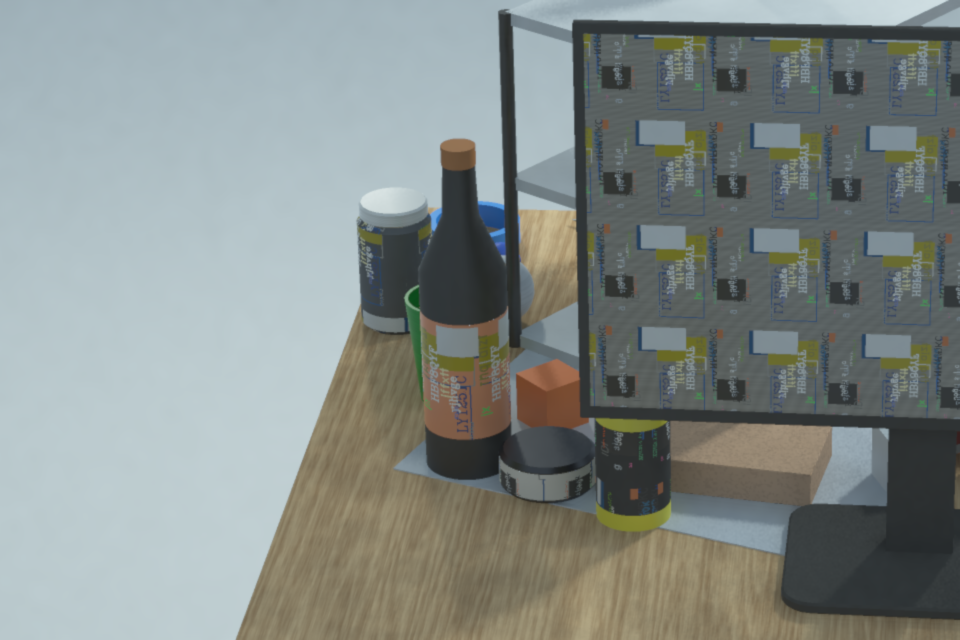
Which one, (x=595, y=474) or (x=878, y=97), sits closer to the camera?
(x=878, y=97)

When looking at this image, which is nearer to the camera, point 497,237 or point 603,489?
point 603,489

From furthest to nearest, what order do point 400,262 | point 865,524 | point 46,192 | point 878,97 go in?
1. point 46,192
2. point 400,262
3. point 865,524
4. point 878,97

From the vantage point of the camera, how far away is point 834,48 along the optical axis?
2569 millimetres

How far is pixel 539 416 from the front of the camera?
9.803 feet

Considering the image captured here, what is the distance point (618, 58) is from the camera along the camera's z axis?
2597mm

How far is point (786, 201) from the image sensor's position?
262.9 cm

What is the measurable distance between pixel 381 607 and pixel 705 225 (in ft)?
1.35

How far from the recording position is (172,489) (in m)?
4.76

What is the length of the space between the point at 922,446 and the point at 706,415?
0.581 feet

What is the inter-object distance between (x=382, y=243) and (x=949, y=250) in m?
0.69

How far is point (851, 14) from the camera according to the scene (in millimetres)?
2979

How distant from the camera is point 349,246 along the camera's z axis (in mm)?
5495

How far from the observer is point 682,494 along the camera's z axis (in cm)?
288.4

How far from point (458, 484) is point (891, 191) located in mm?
516

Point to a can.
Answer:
[547,464]

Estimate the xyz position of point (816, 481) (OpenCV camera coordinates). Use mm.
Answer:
(289, 139, 2873)

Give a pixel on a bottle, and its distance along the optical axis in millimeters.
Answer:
[633,473], 2803 millimeters

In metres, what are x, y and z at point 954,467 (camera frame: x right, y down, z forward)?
(0.386, 0.120, 2.722)
